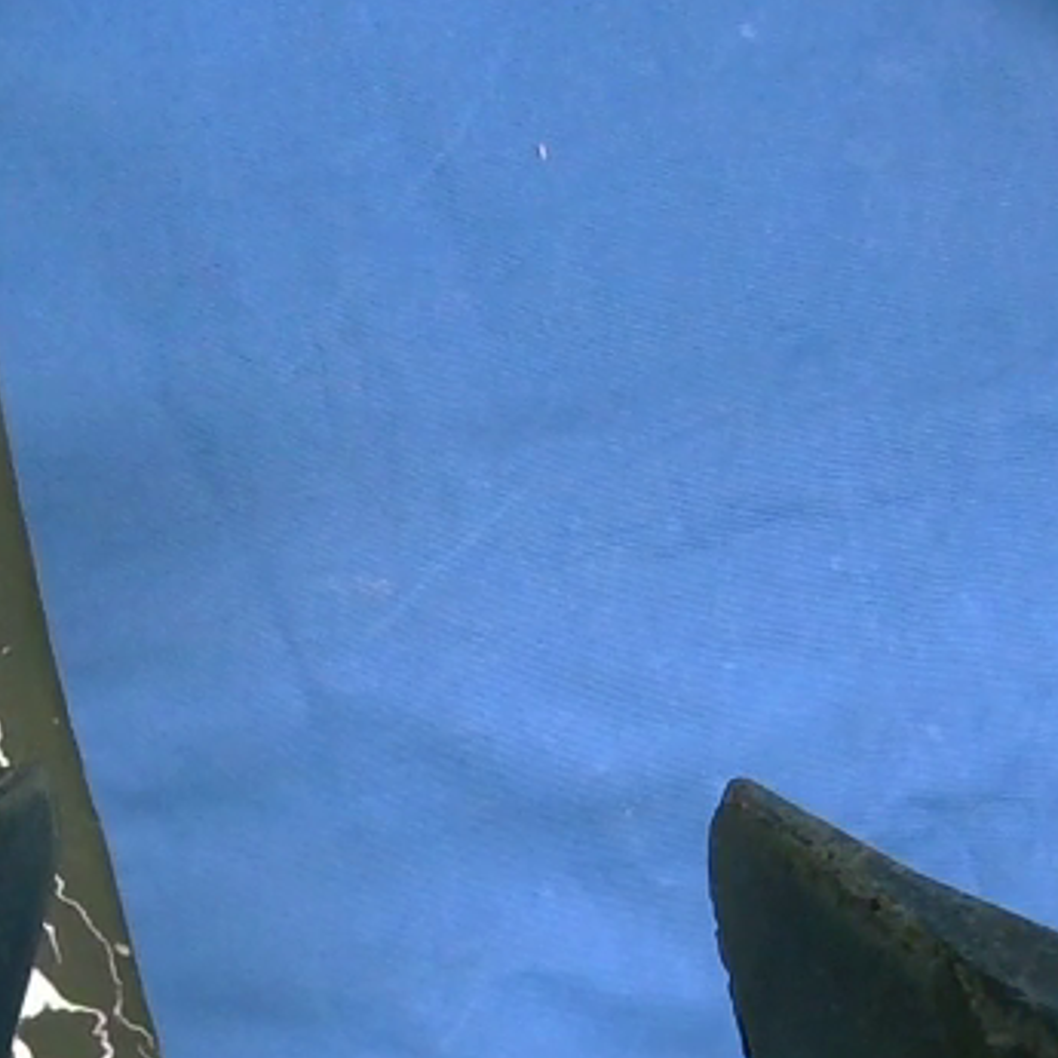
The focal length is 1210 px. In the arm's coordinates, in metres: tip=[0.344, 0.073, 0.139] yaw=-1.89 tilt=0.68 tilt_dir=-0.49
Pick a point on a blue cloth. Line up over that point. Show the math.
Blue cloth: at (605, 366)
Where the gripper would land: (315, 630)
Gap right in the image ≈ 0.063 m
Gap up in the image ≈ 0.057 m
Image right, in the arm's axes = (cos(yaw), sin(yaw)) = (cos(-1.89), sin(-1.89)) = (-0.314, -0.949)
Image up, in the arm's axes = (-sin(yaw), cos(yaw)) = (0.949, -0.314)
Move = gap right × image right + gap up × image up = 0.063 × (-0.314, -0.949) + 0.057 × (0.949, -0.314) = (0.034, -0.078) m
Goal = tip + move = (0.344, 0.073) + (0.034, -0.078) = (0.378, -0.005) m
Distance to move = √(0.034² + (-0.078)²) = 0.085 m
Lined up before moving (within 0.02 m)? 0.085 ≥ 0.02, so no
